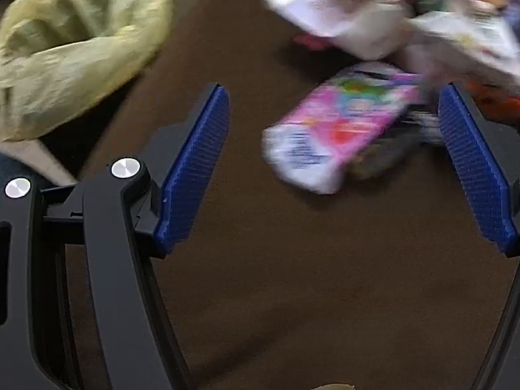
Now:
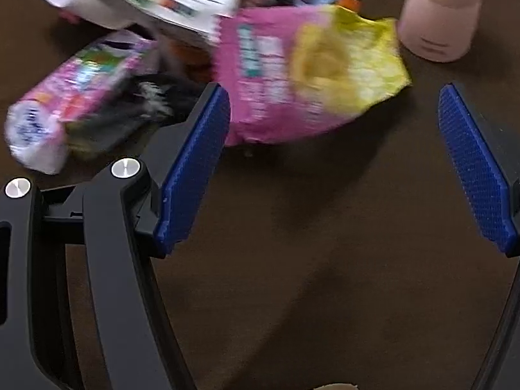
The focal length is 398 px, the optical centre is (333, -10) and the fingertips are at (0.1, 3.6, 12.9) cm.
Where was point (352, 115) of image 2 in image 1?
out of view
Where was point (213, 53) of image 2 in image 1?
[518, 91]
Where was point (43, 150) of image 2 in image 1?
[324, 173]
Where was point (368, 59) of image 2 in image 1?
out of view
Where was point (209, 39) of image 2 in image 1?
[519, 81]
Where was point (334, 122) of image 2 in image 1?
out of view
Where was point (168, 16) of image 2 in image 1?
[488, 61]
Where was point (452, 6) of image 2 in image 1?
out of view
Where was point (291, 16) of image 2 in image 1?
out of view
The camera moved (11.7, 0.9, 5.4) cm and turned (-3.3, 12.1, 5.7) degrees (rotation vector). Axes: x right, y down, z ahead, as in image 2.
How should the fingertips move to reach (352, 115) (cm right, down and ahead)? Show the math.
In image 1: out of view, so can't triangulate
Estimated depth ≈ 19.1 cm
Right of the camera ≈ 1.0 cm
Down from the camera ≈ 6.3 cm
From the fingertips = (right, down, depth) - fingertips = (1.0, 6.3, 19.1) - (0.1, 3.6, 12.9) = (0.9, 2.7, 6.2) cm
Would closing now pinch that exact spot? no
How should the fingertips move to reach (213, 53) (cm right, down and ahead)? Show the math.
In image 1: (518, 91)
Lens distortion: too large to triangulate
Estimated depth ≈ 16.8 cm
Right of the camera ≈ -5.3 cm
Down from the camera ≈ 2.8 cm
From the fingertips = (right, down, depth) - fingertips = (-5.3, 2.8, 16.8) - (0.1, 3.6, 12.9) = (-5.4, -0.8, 3.9) cm
Would closing now pinch that exact spot? no
